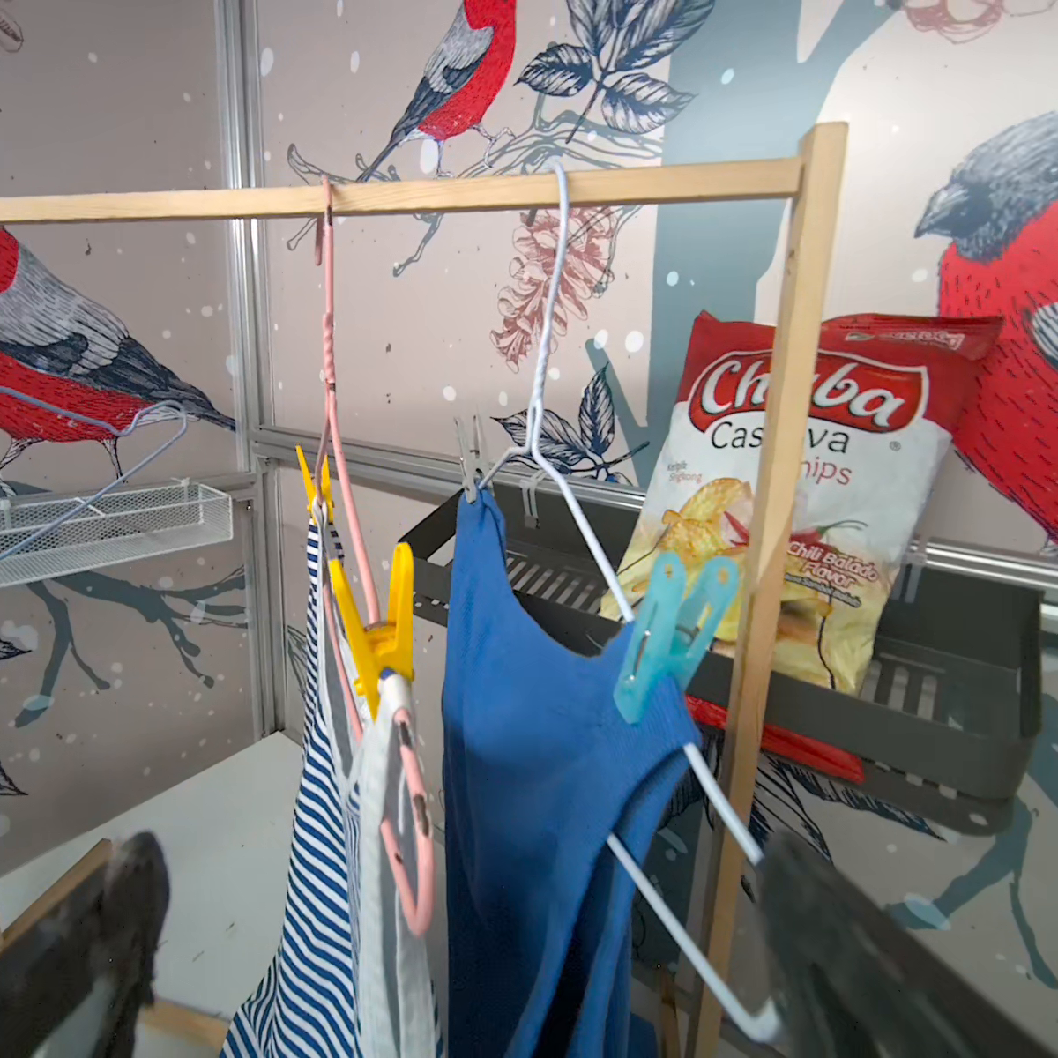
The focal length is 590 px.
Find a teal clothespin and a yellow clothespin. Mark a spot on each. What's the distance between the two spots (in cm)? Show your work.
Teal clothespin: at (675, 629), depth ≈ 17.2 cm
Yellow clothespin: at (381, 648), depth ≈ 17.9 cm
Gap across the image ≈ 8.6 cm
Depth gap = 17.9 − 17.2 = 0.7 cm
Straight-line distance = √(gap across the image² + depth gap²) = √(8.6² + 0.7²) = 8.6 cm
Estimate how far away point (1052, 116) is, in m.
0.34
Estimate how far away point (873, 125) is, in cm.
39.0
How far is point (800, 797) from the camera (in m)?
0.51
